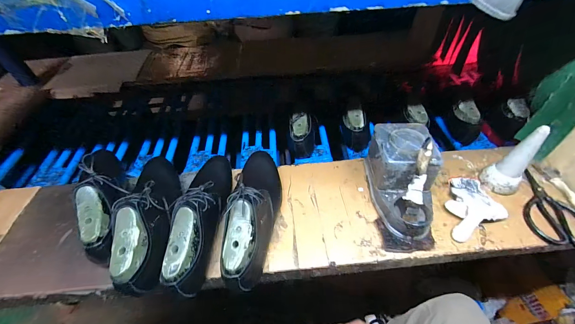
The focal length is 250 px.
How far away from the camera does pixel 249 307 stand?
93.0cm

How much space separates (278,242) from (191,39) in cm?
253.0

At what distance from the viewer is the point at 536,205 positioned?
1.601 ft

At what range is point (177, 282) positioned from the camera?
1.203ft

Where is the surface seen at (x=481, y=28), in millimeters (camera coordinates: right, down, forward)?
(535, -369, 700)

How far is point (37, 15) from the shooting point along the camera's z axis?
306 millimetres

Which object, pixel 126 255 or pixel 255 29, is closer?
pixel 126 255

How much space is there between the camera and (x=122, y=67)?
2.912 feet

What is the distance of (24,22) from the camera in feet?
1.017

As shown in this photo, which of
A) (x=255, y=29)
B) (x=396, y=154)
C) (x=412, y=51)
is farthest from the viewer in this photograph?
(x=255, y=29)

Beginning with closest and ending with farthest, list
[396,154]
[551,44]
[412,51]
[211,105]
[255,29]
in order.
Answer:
1. [396,154]
2. [551,44]
3. [211,105]
4. [412,51]
5. [255,29]

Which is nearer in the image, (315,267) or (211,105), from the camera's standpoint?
(315,267)

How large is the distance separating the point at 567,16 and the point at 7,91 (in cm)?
149.7

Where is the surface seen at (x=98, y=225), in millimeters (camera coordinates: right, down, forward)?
(-315, 105, 422)

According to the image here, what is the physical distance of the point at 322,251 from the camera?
0.454m

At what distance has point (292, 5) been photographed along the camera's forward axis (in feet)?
1.037

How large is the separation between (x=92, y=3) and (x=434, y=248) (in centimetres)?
60.8

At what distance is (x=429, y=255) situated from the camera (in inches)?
17.34

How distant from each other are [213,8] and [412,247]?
47.4cm

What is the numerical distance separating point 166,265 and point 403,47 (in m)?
1.156

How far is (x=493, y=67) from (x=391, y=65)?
49.8 centimetres

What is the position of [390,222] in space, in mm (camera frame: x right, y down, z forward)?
(188, 110, 461)
